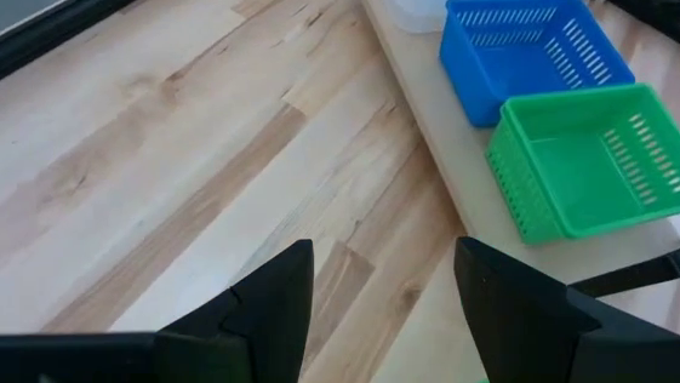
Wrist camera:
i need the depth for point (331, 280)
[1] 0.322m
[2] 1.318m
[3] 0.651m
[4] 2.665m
1

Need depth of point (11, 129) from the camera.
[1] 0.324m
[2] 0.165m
1

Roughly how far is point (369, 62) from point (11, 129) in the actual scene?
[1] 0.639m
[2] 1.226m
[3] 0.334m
3

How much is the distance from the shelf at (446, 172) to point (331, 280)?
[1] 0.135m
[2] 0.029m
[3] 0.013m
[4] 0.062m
1

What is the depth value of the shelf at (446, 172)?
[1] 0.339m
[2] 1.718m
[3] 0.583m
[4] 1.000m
1

